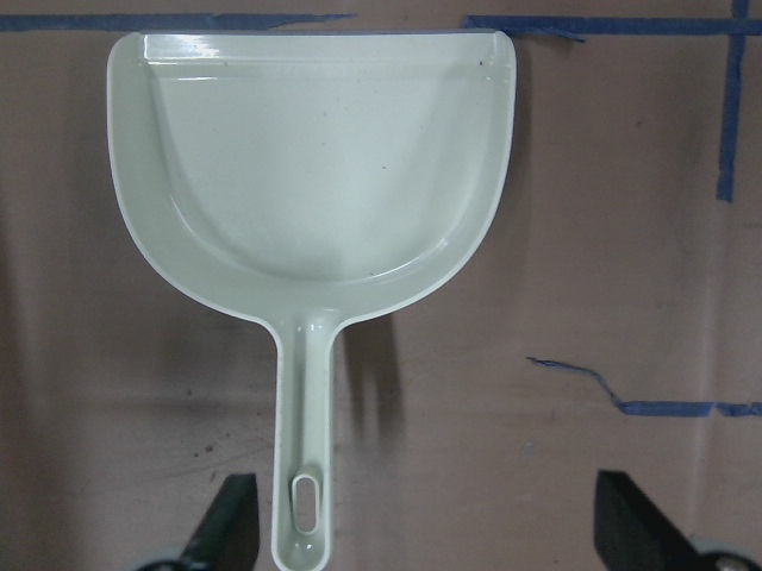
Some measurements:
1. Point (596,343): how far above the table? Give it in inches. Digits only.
0.0
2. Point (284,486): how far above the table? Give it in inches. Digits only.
3.3
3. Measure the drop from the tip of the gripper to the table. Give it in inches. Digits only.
8.0
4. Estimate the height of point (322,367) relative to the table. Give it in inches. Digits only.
2.6
